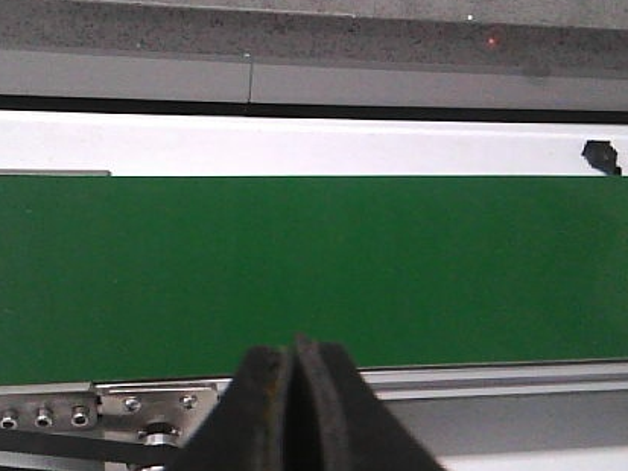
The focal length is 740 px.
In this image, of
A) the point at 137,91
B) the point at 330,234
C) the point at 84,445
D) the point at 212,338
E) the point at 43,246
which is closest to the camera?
the point at 84,445

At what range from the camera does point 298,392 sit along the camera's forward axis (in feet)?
0.370

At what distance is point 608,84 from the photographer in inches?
26.43

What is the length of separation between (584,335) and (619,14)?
1.213 ft

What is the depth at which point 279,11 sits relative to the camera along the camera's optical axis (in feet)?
1.862

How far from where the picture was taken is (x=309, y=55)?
59.7 centimetres

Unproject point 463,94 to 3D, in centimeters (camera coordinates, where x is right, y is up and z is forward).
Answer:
(13.0, 12.3, 65.3)

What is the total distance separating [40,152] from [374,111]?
27.9 cm

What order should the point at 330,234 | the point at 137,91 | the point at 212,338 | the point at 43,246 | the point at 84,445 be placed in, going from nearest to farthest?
the point at 84,445
the point at 212,338
the point at 43,246
the point at 330,234
the point at 137,91

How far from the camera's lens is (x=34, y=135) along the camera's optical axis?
567 millimetres

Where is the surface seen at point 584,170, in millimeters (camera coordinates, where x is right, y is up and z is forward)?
(221, 53, 621)

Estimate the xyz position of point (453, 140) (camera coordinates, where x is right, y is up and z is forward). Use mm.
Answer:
(118, 80, 632)

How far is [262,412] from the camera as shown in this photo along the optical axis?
9.6 cm

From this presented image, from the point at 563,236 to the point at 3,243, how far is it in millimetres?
307

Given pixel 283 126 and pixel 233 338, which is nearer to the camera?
pixel 233 338

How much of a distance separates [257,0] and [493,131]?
233 millimetres

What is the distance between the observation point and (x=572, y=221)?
448mm

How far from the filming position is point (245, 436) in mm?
88

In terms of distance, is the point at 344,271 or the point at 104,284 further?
the point at 344,271

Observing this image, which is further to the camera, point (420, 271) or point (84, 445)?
point (420, 271)

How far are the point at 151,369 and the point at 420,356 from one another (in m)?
0.124

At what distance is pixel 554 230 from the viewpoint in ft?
1.438

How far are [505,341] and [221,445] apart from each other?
300mm
